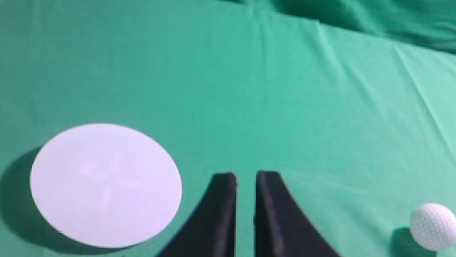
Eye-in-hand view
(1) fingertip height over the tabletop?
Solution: To bring its tips level with the tabletop, the hand must descend 20.7 centimetres.
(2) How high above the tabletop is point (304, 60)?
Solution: Point (304, 60) is 0.0 centimetres above the tabletop.
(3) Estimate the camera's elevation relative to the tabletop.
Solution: The lens's height over the tabletop is 29.8 centimetres.
